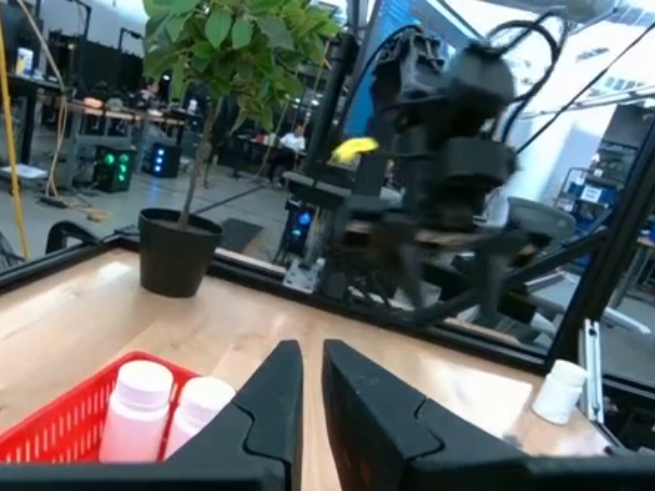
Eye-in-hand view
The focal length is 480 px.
A person stands in front of the camera, facing it. Which of their hands, left or right, is nearer to the white bottle near (136, 416)? right
Suppose a toy car drives from the round cap near (144, 383) straight to the photo's right side. Does it have to cross the middle of the photo? yes
If the picture stays fixed, which way must the frame move to put the white bottle near (136, 416) in the centre, right or left? left
In a 1x2 grid whose cells are indexed by increasing x, which cell contains the round cap near (144, 383), column 0 or column 1? column 0
